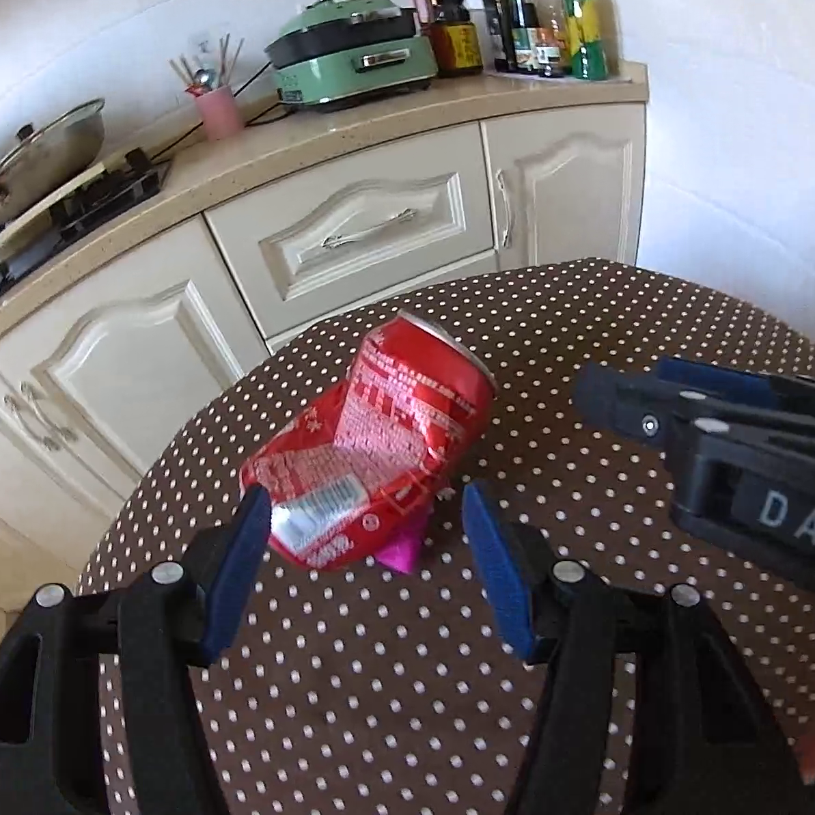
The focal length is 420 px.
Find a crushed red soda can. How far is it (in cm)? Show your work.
Location: (352, 477)
Edge pixels: (287, 558), (477, 358)
Size in pixels = sqrt((477 - 287)^2 + (558 - 358)^2) = 276 px
True size: about 10.1 cm
Distance = focal length * true size / size in pixels = 420 * 10.1 / 276 = 15.4 cm
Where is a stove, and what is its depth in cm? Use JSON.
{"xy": [120, 190], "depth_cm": 62.6}
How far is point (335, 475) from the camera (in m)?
0.152
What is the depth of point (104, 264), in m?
0.457
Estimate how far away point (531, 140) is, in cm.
54.8
